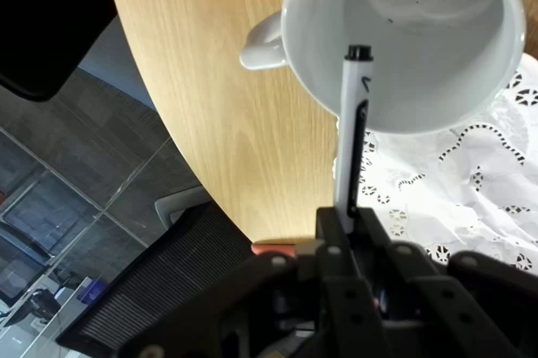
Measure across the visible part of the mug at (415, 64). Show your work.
Real size: about 12.1 cm
Edge pixels: (242, 64), (517, 64)
Apparent size = 517 - 242 = 275 px
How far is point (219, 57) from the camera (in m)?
0.322
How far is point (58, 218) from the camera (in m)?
3.509
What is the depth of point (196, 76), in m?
0.351
